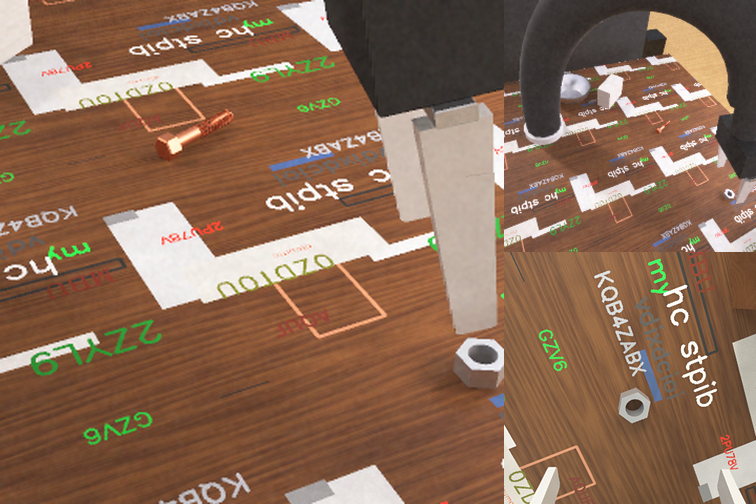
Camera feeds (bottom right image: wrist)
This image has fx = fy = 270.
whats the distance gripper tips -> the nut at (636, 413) About 2.0in.
